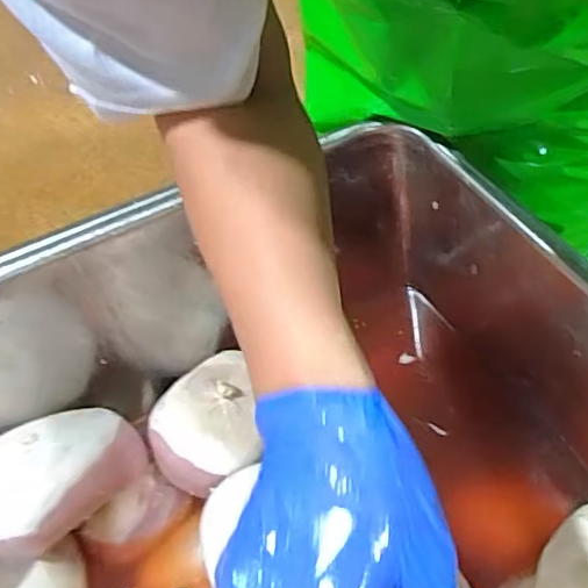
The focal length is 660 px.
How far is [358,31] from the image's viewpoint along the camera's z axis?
1.624ft

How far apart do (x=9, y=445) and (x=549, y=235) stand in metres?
0.508

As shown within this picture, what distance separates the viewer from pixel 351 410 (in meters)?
0.255

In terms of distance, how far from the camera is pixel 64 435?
642 millimetres

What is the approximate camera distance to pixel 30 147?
1931mm

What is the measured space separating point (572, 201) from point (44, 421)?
53.7cm

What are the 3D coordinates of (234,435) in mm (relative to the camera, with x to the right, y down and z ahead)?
(-51, 132, 645)

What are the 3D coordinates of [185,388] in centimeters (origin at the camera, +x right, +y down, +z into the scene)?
(-10.0, 9.1, 67.1)

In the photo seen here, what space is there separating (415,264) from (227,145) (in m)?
0.438

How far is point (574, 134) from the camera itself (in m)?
0.510

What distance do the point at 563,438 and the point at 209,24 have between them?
52.1 cm

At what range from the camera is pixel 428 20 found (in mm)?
441

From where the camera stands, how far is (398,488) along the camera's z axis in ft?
0.806

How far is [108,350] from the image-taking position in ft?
2.255

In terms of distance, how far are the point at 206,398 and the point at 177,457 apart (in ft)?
0.193

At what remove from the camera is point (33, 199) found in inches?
69.87

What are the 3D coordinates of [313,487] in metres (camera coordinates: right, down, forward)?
(0.010, 0.074, 0.258)

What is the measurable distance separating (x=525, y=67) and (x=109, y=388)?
1.779ft
